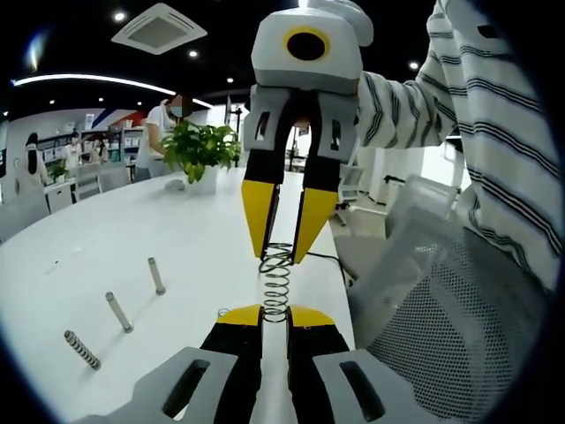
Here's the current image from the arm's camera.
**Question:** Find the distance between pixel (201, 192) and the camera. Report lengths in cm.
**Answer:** 76.0 centimeters

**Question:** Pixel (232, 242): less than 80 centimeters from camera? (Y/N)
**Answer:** Y

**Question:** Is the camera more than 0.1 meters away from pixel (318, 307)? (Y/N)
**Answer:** Y

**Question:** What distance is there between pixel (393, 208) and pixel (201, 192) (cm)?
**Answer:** 114.1 centimeters

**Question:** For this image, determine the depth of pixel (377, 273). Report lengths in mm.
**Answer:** 244 millimeters

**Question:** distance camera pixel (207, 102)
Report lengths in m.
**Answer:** 4.872 meters

